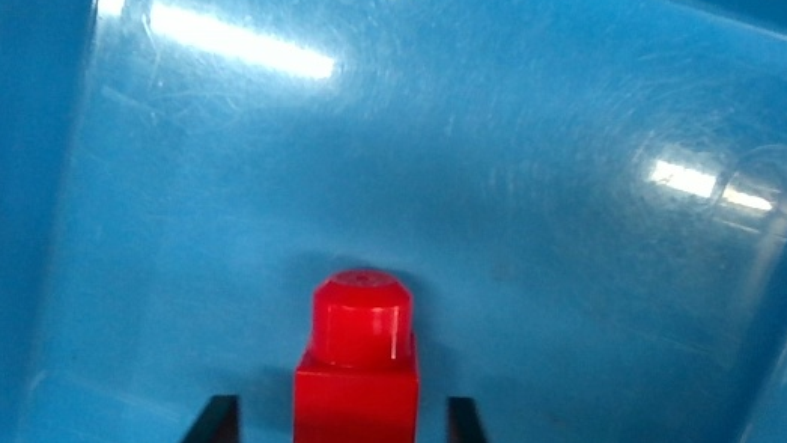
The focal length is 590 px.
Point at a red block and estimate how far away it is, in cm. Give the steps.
Position in the image: (355, 397)
Edge pixels: (293, 383), (419, 391)
Size in pixels = sqrt((419 - 293)**2 + (391 - 383)**2) = 126 px
Actual size ~ 3.1 cm
Depth = focal length * actual size / size in pixels = 590 * 3.1 / 126 = 14.5 cm
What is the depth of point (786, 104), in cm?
15.5
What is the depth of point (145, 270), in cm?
16.9
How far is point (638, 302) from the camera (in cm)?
16.7
